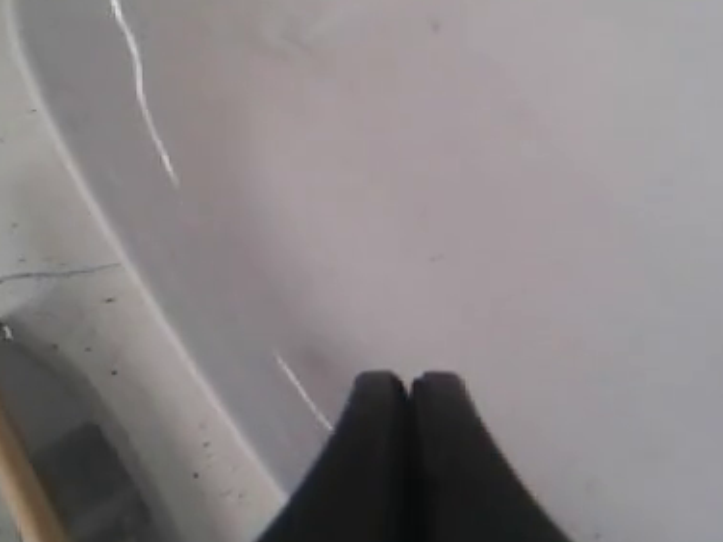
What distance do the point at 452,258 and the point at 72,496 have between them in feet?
0.33

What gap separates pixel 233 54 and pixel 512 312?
0.10 m

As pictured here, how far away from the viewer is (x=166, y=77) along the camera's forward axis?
0.776 ft

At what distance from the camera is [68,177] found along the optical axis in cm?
22.5

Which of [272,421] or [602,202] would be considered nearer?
[272,421]

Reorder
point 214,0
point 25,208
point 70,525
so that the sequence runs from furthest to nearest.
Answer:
point 214,0 > point 25,208 > point 70,525

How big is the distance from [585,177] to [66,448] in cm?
13.9

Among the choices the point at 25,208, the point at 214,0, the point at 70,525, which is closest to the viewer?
the point at 70,525

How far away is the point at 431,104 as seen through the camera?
0.24m

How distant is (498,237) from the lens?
23.4cm

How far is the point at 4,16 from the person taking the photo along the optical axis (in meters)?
0.24

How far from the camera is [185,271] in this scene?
8.72 inches

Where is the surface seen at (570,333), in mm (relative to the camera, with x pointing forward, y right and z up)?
(228, 50, -15)

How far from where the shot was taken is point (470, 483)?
3.54 inches

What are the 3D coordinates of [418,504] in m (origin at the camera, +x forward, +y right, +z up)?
(0.092, 0.005, -0.022)

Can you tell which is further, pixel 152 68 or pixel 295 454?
pixel 152 68

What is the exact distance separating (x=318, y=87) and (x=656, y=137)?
0.299 feet

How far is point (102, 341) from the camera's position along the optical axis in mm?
214

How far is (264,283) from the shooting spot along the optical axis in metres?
0.22

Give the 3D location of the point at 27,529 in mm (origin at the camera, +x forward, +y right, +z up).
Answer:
(193, -65, -50)

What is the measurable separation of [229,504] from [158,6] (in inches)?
4.93

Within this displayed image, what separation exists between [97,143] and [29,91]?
22 millimetres

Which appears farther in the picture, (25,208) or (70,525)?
(25,208)
